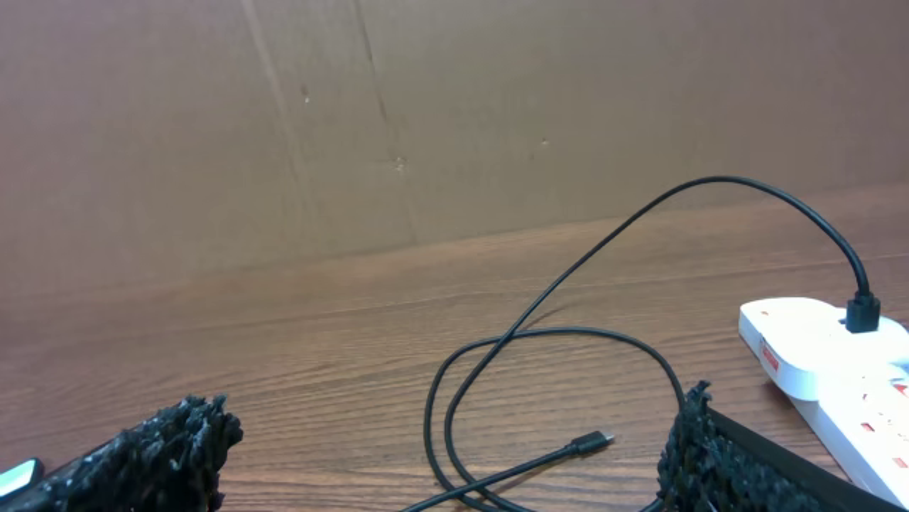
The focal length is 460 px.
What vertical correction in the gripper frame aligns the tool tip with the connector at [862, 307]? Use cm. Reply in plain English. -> The TCP, moving up or down in the tool frame to center on the connector at [862, 307], needs to go 6.3 centimeters down.
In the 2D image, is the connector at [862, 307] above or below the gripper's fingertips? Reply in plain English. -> In the 2D image, the connector at [862, 307] is above the gripper's fingertips.
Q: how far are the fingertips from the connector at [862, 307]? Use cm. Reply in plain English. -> The connector at [862, 307] lies roughly 28.3 centimeters from the fingertips.
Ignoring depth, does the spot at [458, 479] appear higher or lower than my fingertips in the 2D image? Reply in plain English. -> The spot at [458, 479] is lower in the 2D image.
